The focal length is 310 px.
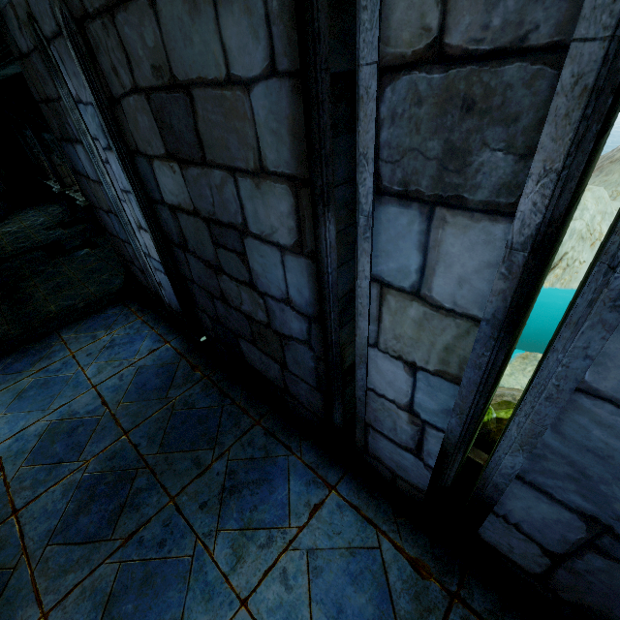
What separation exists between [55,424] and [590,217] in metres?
30.5

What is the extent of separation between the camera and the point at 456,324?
1.46 metres

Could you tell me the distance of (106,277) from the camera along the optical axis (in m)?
8.47

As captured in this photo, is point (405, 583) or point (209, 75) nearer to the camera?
point (209, 75)

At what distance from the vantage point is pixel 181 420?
11.8 ft

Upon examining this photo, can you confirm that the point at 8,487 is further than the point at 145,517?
Yes

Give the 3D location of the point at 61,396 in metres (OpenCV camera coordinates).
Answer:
(-3.24, 1.13, 4.05)

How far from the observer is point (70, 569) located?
256cm

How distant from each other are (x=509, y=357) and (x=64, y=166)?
1559cm

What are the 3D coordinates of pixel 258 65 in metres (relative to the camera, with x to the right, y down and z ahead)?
(-0.25, -1.18, 1.49)

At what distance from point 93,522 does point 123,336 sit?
109 inches

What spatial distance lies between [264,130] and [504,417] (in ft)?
31.7

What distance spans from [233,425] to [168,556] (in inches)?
48.1

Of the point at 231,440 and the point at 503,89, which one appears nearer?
the point at 503,89

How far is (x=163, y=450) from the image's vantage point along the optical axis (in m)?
3.32

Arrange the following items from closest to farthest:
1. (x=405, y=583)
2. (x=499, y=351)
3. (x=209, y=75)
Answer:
1. (x=499, y=351)
2. (x=209, y=75)
3. (x=405, y=583)

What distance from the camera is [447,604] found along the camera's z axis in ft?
7.23

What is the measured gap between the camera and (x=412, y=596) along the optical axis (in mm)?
2252

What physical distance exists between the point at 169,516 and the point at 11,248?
1276cm

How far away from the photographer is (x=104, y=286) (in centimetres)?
809

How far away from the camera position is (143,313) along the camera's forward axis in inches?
212

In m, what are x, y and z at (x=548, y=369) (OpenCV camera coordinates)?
(1.00, 0.25, 1.29)

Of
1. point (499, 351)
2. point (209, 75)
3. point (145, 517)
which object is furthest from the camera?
point (145, 517)
